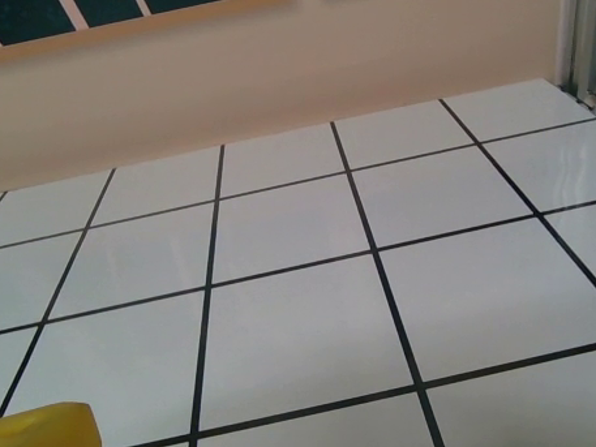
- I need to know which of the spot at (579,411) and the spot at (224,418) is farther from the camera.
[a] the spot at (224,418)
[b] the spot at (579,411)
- a
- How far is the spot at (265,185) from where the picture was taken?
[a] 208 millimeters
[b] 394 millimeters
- b
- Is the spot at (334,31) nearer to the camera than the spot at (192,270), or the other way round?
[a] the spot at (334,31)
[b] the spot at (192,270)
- b
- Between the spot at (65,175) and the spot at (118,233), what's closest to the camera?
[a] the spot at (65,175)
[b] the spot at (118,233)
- b
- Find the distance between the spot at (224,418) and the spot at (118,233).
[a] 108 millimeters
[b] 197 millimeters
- b
